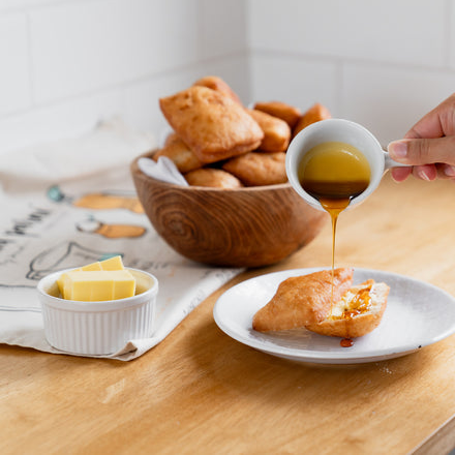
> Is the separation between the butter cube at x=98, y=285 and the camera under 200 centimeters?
Yes.
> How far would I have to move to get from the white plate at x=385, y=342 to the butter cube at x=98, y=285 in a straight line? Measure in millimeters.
Around 240 millimeters.
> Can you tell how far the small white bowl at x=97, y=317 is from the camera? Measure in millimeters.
Around 1116 millimeters.
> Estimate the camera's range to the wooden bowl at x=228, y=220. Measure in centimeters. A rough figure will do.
Around 126 centimeters.
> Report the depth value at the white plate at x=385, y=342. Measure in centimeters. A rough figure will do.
Around 114 centimeters.
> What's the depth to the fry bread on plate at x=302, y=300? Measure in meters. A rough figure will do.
Around 1.13 meters.
